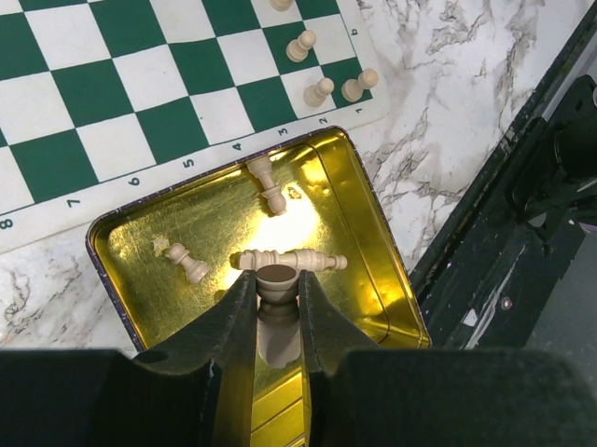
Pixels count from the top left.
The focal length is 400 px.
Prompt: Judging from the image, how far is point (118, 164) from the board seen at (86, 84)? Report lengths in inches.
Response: About 2.1 inches.

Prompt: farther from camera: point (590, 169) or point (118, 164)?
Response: Point (590, 169).

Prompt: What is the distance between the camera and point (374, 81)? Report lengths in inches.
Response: About 12.0 inches.

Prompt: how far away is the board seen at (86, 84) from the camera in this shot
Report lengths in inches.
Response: About 10.0 inches.

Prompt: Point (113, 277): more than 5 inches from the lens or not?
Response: Yep.

